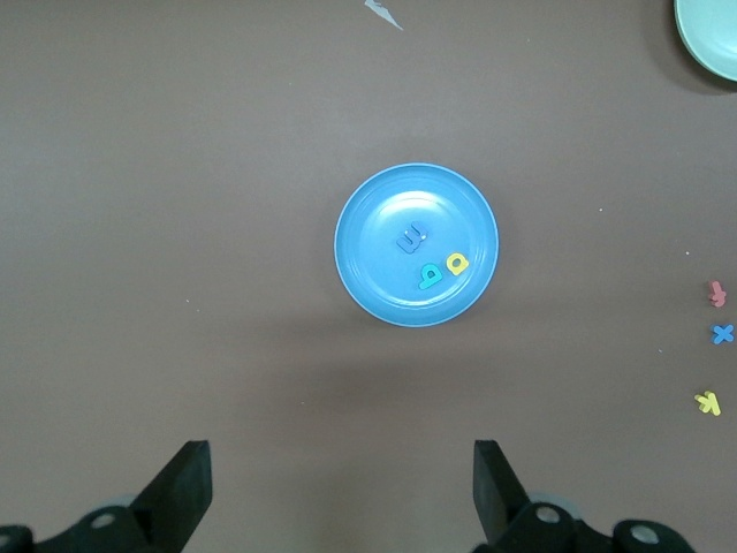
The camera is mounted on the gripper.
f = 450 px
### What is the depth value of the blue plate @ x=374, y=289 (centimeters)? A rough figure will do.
56cm

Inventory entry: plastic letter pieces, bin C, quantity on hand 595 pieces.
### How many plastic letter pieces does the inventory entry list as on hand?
The entry lists 595 pieces on hand.

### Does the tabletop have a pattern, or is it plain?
It is a plain grayish-brown surface with a few tiny pale specks scattered on it.

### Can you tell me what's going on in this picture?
A blue plate holding three small colorful letter-shaped pieces sits on a grayish-brown surface, with more small pieces to the right, part of a pale turquoise dish in the top corner, and two black gripper fingers at the bottom.

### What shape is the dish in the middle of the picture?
Round, like a circle

